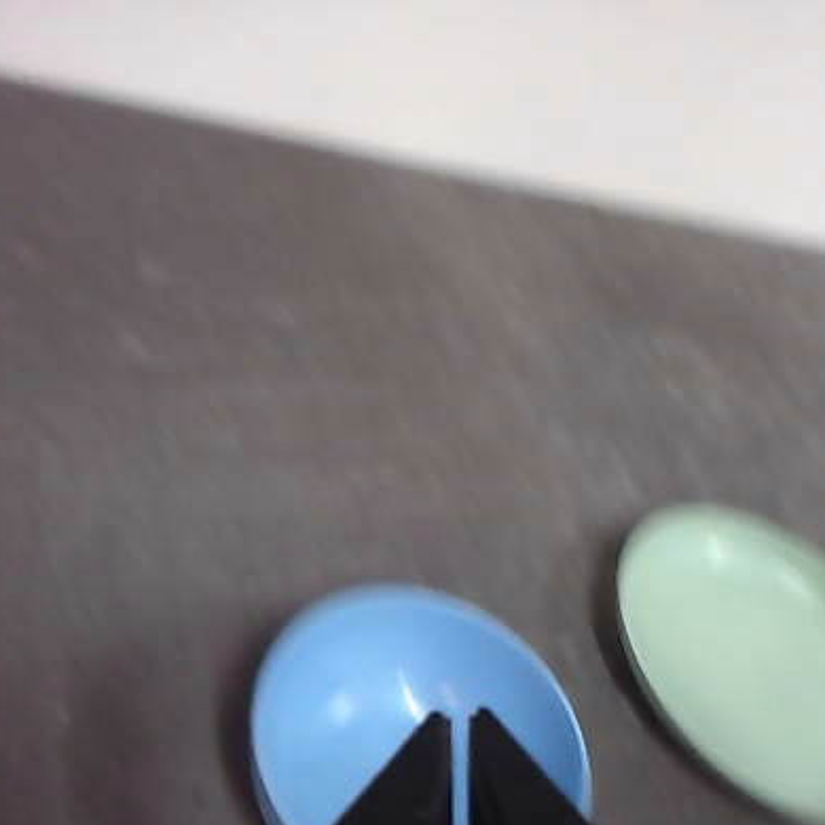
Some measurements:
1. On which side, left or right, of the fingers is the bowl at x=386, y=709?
My answer: left.
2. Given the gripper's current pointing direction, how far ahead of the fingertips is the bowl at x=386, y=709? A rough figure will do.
Approx. 25cm.
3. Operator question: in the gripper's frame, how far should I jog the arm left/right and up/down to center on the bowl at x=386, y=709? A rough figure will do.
Move 3cm to the left and 15cm down.
